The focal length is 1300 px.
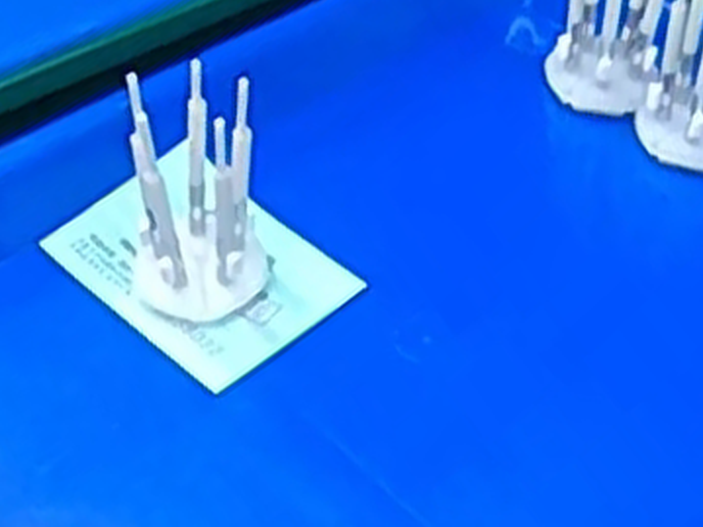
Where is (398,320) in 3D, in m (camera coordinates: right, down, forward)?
(0.014, 0.017, 0.385)

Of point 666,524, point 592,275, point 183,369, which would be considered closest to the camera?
point 666,524

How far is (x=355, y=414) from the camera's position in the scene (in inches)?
14.24

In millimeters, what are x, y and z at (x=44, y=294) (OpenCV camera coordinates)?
(-92, 9, 392)

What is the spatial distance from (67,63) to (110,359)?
4.57 inches

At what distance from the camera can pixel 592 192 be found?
1.451 ft

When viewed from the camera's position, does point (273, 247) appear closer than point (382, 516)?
No

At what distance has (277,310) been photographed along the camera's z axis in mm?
388

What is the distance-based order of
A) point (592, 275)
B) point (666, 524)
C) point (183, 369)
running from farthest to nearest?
point (592, 275)
point (183, 369)
point (666, 524)

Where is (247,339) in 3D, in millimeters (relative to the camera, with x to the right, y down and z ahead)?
(-30, 22, 382)

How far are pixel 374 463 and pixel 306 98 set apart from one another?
0.486ft

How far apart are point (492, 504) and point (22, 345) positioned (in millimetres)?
140

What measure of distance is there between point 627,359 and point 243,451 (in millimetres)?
118

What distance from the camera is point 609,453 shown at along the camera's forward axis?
35.7 cm

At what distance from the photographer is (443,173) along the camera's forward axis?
44.8cm

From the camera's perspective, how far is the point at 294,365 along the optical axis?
0.372 m

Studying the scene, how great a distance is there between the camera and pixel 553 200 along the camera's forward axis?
0.444m

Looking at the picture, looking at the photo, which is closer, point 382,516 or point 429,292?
point 382,516

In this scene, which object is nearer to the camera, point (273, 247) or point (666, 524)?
point (666, 524)

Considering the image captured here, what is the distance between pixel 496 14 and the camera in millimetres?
484

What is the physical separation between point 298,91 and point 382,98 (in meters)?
0.033

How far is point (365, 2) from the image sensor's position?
0.469m

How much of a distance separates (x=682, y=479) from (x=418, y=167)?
149mm
